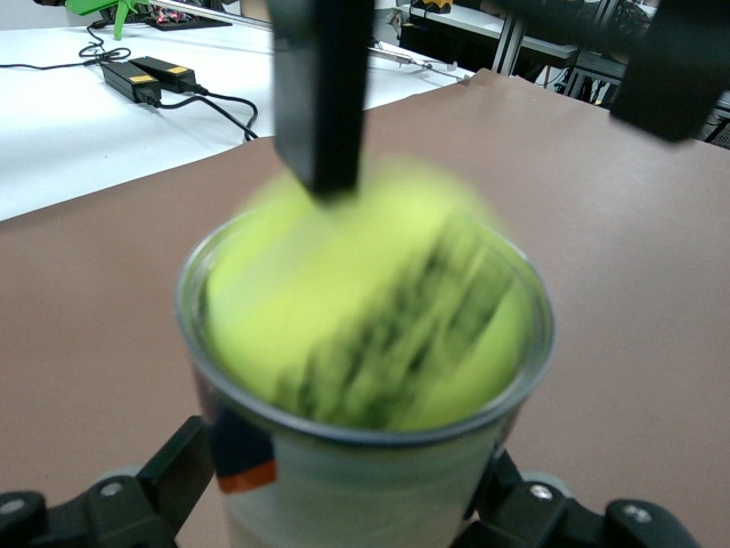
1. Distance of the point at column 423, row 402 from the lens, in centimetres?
It's 9.6 cm away.
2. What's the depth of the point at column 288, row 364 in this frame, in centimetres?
Looks like 9.6 cm.
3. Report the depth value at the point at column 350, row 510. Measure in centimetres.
The camera is 9.1 cm from the point at column 350, row 510.
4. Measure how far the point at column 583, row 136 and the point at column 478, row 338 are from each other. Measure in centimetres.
Roughly 84.4 cm in a straight line.
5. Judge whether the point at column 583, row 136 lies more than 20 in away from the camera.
Yes
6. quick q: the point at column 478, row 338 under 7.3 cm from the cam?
No
